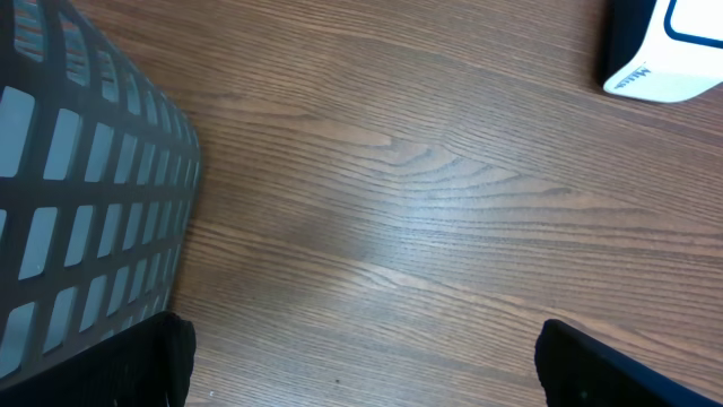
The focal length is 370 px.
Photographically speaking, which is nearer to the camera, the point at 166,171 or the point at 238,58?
the point at 166,171

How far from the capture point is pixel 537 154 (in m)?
0.361

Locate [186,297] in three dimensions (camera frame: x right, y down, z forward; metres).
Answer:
(-0.165, 0.087, 0.343)

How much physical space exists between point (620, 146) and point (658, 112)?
53 mm

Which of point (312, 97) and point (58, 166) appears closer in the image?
point (58, 166)

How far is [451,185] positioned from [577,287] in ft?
0.539

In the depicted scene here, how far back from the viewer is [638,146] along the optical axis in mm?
368

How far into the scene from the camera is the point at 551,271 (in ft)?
1.190

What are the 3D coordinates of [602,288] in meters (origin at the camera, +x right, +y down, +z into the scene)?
(0.241, 0.084, 0.366)

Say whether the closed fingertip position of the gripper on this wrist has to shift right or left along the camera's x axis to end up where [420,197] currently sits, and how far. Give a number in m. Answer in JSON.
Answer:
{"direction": "right", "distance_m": 0.057}

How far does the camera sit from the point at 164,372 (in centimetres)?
8.7

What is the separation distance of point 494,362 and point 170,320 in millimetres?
347

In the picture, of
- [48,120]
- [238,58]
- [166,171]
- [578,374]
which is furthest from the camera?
[238,58]

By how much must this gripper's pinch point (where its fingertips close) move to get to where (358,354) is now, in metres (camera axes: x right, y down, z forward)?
(-0.003, 0.110, 0.257)

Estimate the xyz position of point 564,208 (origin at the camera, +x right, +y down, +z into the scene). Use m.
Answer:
(0.201, 0.004, 0.363)

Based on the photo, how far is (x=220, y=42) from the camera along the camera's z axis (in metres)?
0.343

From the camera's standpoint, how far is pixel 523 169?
1.183 ft

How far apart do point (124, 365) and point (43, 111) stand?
9.9cm

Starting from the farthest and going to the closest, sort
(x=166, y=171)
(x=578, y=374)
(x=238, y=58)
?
(x=238, y=58) > (x=166, y=171) > (x=578, y=374)

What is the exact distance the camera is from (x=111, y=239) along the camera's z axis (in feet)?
0.599

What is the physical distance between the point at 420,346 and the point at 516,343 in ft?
0.316

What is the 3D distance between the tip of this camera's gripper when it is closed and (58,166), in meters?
0.127

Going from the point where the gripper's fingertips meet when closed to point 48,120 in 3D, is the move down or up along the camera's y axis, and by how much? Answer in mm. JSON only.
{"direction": "up", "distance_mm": 63}

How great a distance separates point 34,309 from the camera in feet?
0.451

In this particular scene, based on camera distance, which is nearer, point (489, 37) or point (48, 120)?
point (48, 120)

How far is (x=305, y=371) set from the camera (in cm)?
34.9

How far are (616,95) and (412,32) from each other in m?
0.215
